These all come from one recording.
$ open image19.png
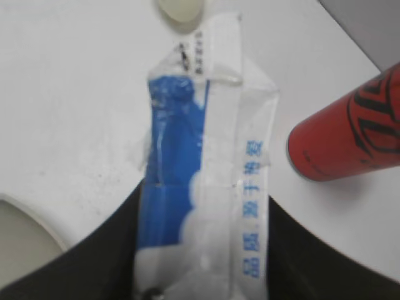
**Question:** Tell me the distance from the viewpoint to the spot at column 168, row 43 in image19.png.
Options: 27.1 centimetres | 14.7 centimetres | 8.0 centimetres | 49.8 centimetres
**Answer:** 27.1 centimetres

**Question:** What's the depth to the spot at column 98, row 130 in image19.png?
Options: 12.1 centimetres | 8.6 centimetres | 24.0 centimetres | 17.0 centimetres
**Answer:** 24.0 centimetres

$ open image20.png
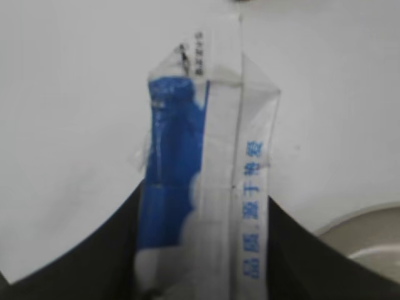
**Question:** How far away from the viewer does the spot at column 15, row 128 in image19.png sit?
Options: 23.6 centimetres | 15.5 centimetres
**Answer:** 23.6 centimetres

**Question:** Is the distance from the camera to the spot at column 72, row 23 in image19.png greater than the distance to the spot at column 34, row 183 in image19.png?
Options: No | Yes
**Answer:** Yes

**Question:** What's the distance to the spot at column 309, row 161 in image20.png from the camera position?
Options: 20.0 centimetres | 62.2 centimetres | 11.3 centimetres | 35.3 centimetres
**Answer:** 20.0 centimetres

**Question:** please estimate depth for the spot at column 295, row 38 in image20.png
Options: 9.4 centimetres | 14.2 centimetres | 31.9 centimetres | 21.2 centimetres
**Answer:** 21.2 centimetres

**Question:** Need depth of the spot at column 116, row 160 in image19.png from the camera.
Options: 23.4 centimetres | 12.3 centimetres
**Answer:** 23.4 centimetres

